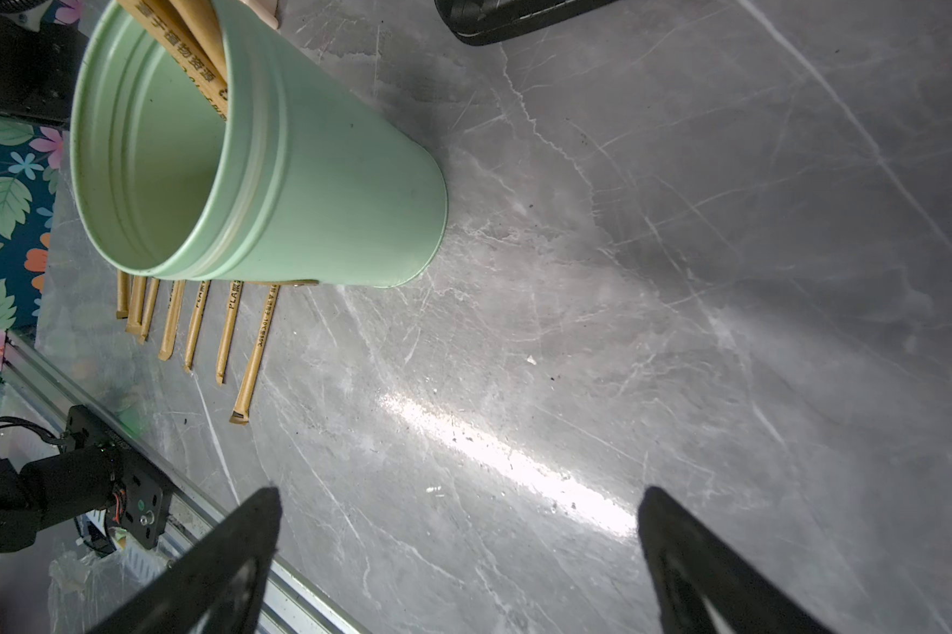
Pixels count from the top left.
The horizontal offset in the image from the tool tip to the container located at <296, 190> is 5.9 cm left.
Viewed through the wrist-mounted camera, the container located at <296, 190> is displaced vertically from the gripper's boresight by 6.1 cm up.
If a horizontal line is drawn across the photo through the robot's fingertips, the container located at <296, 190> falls above it.
